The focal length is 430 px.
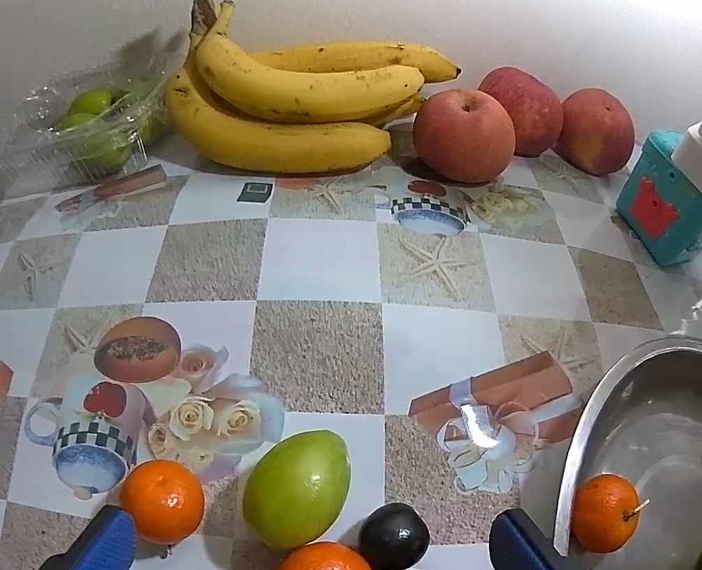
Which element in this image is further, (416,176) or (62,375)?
(416,176)

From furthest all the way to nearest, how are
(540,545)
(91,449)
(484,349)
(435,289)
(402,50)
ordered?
(402,50) → (435,289) → (484,349) → (91,449) → (540,545)

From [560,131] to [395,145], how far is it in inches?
5.82

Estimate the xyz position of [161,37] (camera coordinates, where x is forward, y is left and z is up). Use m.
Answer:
(0.338, 0.169, 0.254)

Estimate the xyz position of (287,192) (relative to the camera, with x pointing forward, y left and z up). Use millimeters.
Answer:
(285, 41, 64)

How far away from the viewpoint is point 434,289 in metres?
0.241

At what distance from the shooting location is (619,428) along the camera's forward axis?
19.2 centimetres

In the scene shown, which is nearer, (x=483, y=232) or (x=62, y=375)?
(x=62, y=375)

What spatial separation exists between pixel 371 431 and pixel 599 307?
0.171m

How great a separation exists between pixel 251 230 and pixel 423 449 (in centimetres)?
16.3

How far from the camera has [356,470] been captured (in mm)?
179

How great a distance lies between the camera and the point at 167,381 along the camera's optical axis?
201mm

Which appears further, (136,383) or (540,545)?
(136,383)

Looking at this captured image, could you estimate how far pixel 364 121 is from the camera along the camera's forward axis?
0.297 metres

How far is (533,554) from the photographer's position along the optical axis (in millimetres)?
77

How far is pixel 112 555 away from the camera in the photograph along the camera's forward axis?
75 millimetres

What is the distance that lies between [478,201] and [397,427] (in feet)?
0.579

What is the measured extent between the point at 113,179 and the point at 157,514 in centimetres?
27.2

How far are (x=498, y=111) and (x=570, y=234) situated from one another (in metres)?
0.099

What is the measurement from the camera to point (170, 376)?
0.663 feet

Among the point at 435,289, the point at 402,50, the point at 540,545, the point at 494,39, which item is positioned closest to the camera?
the point at 540,545

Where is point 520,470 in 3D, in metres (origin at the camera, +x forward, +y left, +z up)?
(0.182, -0.085, -0.085)

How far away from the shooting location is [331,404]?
19.8 cm
